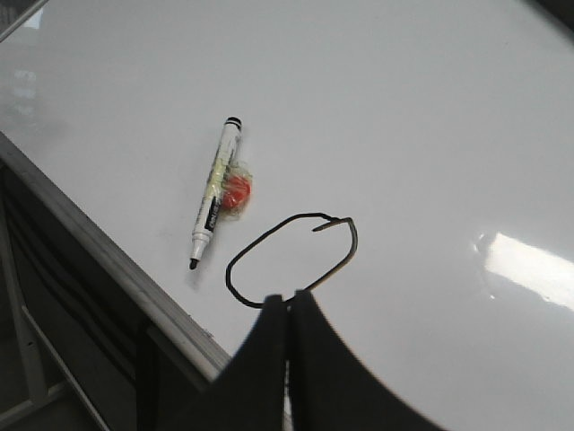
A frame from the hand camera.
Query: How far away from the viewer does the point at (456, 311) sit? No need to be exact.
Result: Close to 27 cm.
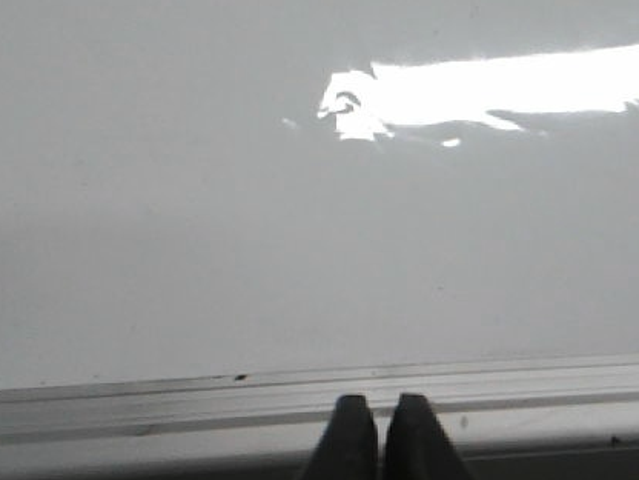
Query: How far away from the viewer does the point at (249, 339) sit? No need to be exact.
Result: Close to 19 cm.
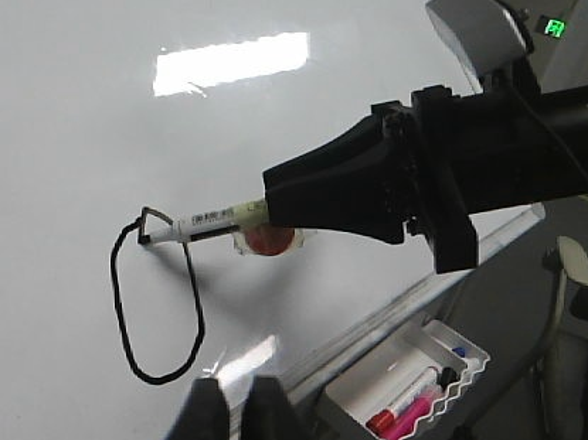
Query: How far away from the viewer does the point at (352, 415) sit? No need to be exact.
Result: Close to 67 cm.
